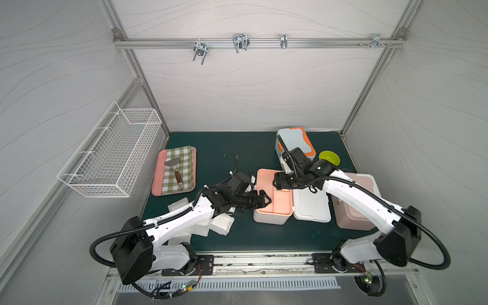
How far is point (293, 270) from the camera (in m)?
0.744
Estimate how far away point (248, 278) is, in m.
0.731
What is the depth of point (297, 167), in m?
0.596
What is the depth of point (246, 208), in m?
0.688
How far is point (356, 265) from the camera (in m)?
0.738
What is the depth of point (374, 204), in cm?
46.1
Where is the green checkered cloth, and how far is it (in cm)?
(185, 167), 105.0 cm
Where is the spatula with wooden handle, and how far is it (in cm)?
(176, 161), 108.2 cm
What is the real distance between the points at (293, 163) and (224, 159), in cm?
58.3
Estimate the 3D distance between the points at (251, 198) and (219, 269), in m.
0.328
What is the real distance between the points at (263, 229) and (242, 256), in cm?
14.1
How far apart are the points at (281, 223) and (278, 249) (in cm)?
10.7
